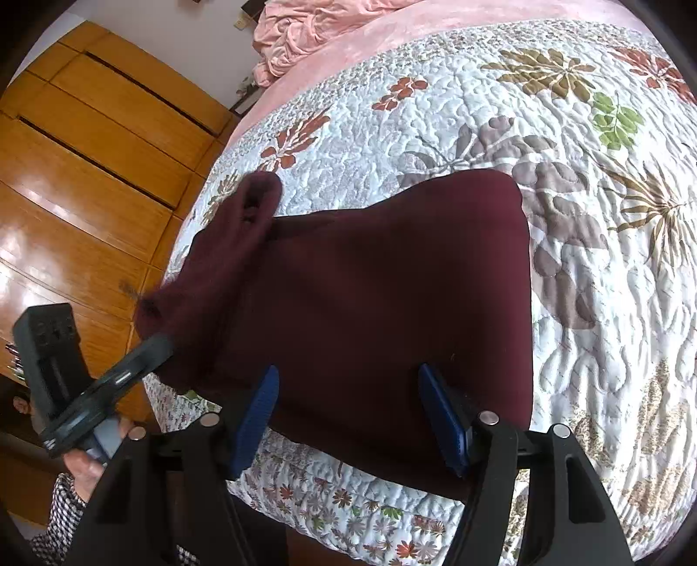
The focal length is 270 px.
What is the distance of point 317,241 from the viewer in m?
0.179

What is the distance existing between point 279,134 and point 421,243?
0.434 meters

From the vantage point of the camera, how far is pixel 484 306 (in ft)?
0.330

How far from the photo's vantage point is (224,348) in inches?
7.38

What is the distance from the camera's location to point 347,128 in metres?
0.283

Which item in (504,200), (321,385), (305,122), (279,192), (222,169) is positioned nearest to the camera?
(504,200)

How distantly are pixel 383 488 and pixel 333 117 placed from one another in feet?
1.367

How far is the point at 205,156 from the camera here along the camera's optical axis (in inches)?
63.58

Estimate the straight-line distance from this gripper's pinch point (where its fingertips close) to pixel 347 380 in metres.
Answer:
0.007

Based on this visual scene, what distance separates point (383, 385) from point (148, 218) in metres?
1.812

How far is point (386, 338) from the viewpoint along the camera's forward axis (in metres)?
0.129

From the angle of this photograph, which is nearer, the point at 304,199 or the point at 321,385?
the point at 321,385

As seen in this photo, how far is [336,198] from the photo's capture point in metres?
0.238

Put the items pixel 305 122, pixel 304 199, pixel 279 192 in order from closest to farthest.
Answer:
pixel 279 192 → pixel 304 199 → pixel 305 122

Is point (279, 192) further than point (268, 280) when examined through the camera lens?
Yes

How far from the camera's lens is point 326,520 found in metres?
0.130

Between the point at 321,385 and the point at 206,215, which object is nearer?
the point at 321,385

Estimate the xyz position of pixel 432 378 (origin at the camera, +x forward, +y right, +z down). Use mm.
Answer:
(99, 33, 32)

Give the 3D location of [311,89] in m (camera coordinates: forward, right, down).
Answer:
(0.450, -0.081, -0.454)

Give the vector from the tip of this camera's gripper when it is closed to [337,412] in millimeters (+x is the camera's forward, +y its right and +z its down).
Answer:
(3, -7, 24)

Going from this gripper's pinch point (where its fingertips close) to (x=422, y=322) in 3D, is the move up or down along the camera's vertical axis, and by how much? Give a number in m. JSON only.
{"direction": "up", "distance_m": 0.025}

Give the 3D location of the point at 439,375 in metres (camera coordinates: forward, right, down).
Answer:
(0.100, 0.037, 0.031)

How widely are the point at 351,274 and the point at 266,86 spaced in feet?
4.375

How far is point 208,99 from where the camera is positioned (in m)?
1.554

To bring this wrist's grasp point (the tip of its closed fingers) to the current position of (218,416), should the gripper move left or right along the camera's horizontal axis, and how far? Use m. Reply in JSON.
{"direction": "left", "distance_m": 0.044}

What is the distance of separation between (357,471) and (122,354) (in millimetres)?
1702

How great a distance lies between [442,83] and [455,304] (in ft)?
0.902
